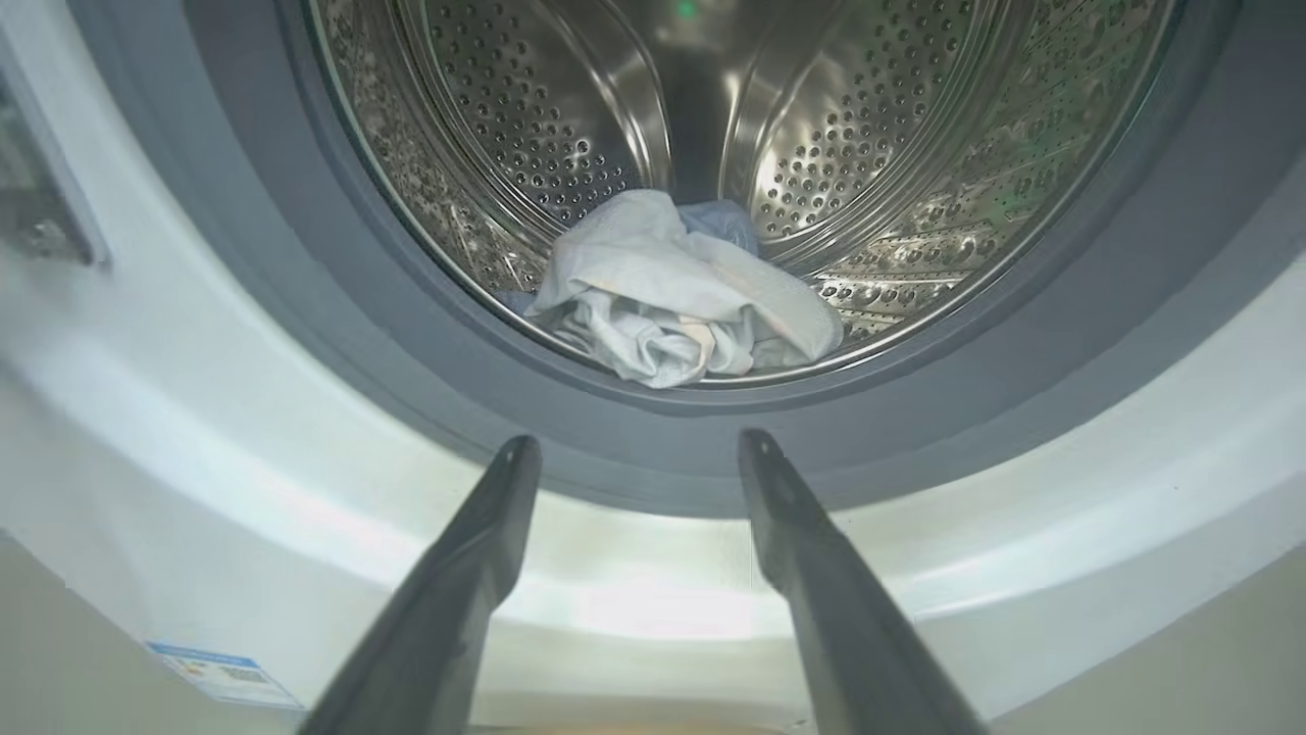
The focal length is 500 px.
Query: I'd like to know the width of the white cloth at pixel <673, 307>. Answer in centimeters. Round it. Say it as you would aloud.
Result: Fourteen centimetres
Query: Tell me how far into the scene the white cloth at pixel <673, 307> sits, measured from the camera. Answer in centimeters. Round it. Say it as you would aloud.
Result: Twenty-five centimetres
